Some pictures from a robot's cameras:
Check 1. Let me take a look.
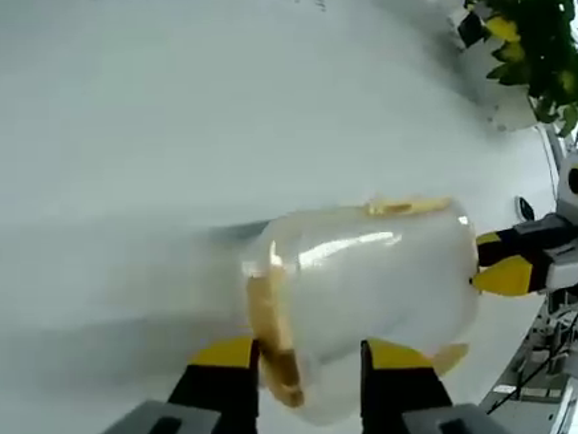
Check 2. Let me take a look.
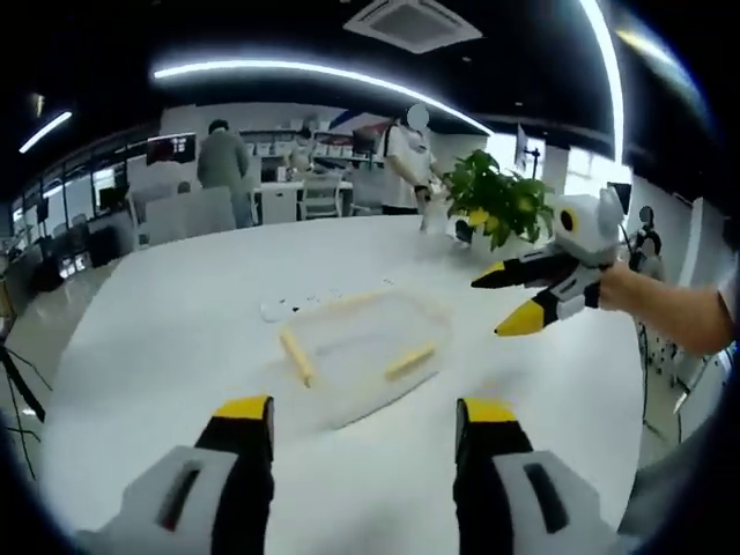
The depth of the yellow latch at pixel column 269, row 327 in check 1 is 10.5 cm.
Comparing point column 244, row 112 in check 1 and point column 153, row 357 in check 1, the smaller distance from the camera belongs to point column 153, row 357 in check 1.
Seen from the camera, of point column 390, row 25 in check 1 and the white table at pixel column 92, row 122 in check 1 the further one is point column 390, row 25 in check 1.
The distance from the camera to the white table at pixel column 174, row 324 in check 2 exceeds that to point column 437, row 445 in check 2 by 11.5 cm.
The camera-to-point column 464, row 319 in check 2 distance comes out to 40.6 cm.
